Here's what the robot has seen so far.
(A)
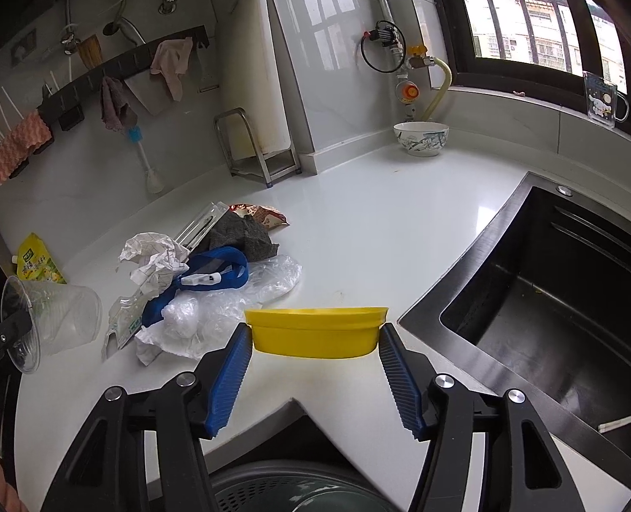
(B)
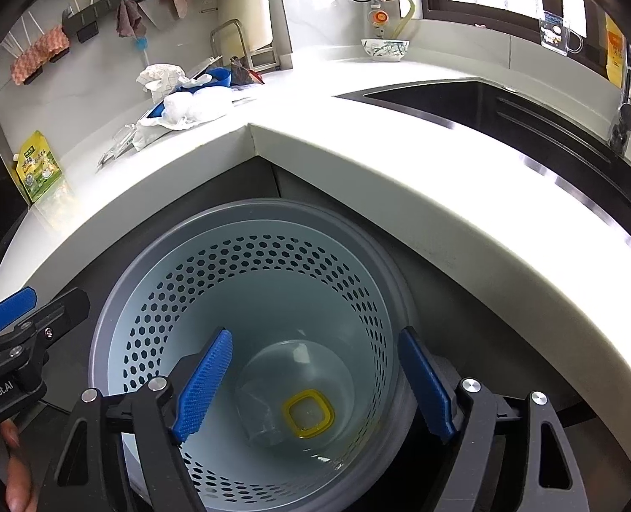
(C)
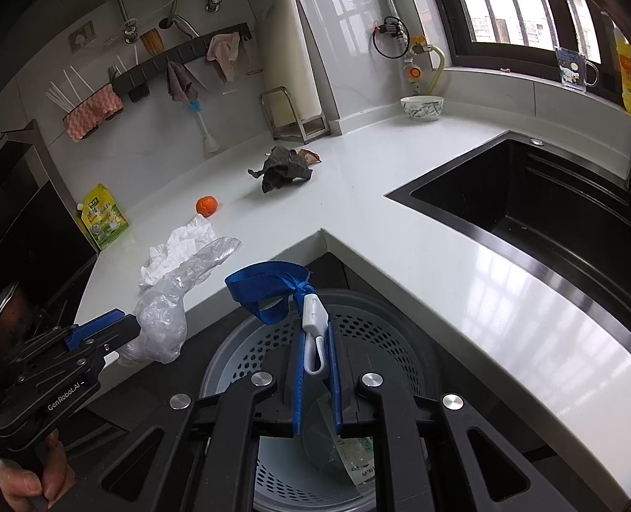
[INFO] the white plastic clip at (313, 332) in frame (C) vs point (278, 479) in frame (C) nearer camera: The white plastic clip at (313, 332) in frame (C)
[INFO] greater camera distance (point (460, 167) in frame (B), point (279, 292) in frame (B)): Point (279, 292) in frame (B)
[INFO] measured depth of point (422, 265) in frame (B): 15.2 centimeters
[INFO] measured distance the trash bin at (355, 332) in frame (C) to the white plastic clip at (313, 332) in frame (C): 24.3 centimeters
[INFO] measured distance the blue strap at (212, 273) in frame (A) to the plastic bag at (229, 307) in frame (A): 3.2 centimeters
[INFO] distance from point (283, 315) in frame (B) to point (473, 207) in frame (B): 29.0 centimeters
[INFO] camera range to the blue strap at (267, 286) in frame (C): 14.8 centimeters
